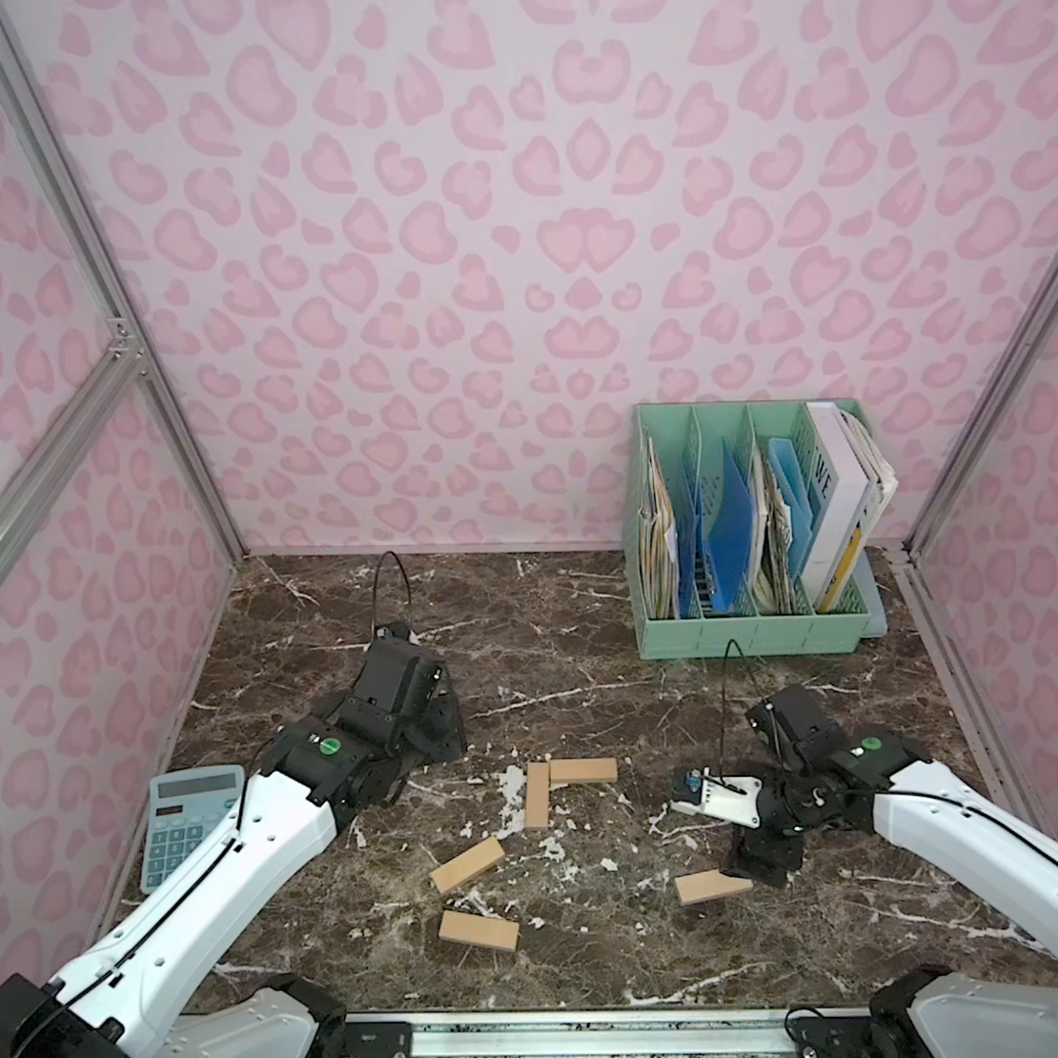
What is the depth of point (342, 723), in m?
0.596
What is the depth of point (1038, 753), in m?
0.994
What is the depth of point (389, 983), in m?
0.807
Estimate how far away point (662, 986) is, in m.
0.800
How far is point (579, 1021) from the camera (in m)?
0.784
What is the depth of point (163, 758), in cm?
103.8
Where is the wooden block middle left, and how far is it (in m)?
(459, 869), 0.879 m
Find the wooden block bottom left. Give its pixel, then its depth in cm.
(475, 928), 83.0 cm
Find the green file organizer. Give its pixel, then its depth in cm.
(745, 531), 100.2 cm
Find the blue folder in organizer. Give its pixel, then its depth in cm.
(732, 579), 115.2 cm
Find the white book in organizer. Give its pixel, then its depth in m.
(830, 563), 1.060 m
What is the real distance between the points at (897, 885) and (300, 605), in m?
0.944
